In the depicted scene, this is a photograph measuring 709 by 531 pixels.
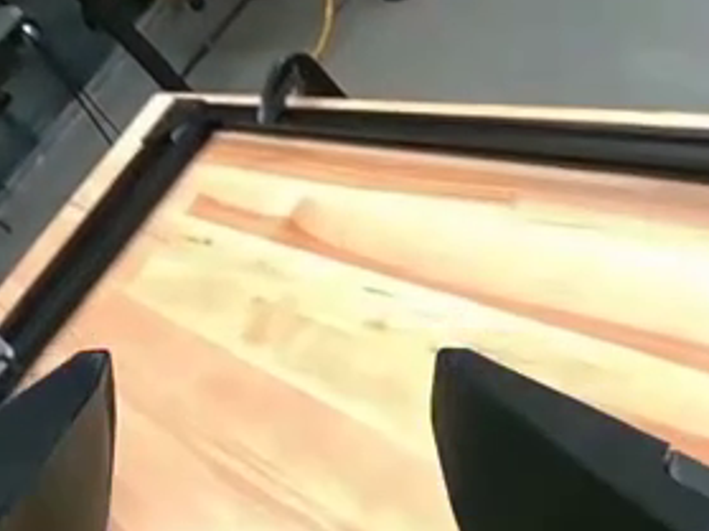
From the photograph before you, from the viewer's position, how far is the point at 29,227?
306.0cm

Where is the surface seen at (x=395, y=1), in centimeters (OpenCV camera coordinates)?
(12.0, -84.3, 266.6)

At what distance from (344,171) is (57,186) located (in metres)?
2.82

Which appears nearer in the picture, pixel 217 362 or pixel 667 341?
pixel 667 341

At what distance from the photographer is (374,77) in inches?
96.26

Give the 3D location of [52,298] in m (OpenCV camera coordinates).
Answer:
(-0.281, 0.031, 0.735)

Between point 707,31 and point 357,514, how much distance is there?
166.6 centimetres

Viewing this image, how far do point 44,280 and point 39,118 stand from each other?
10.042ft

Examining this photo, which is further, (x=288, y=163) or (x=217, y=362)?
(x=288, y=163)

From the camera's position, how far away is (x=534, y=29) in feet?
7.04

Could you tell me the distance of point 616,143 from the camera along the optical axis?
0.47m

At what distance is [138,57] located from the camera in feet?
9.20

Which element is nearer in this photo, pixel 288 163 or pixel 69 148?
pixel 288 163

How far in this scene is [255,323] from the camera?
569mm

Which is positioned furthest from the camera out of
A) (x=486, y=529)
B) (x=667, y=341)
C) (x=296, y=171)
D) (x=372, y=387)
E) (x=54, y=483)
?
(x=296, y=171)

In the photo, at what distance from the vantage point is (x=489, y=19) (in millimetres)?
2299

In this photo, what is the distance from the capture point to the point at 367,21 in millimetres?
2677

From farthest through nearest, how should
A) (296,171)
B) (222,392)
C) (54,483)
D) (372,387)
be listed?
(296,171) → (222,392) → (372,387) → (54,483)

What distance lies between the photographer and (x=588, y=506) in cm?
7.6

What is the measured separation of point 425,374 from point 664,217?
143mm

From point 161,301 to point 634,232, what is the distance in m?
0.36

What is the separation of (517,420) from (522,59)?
2.11m

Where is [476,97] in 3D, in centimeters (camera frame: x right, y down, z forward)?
(29.0, -41.5, 210.6)
